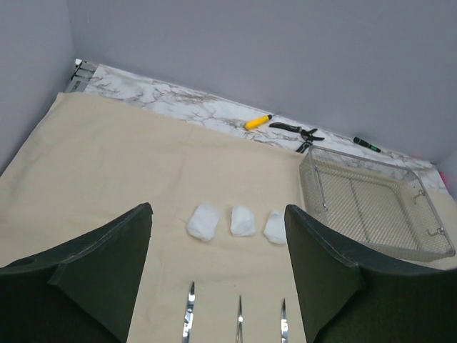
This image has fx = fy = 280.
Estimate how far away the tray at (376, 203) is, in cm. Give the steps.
True size: about 35.8 cm
Edges: (302, 188), (441, 222)
Apparent size = sqrt((441 - 302)^2 + (222 - 188)^2) = 143 px
Depth = focal length * true size / apparent size = 280 * 35.8 / 143 = 70.1 cm
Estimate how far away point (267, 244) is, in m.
0.57
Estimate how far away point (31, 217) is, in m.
0.46
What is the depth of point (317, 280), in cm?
9.6
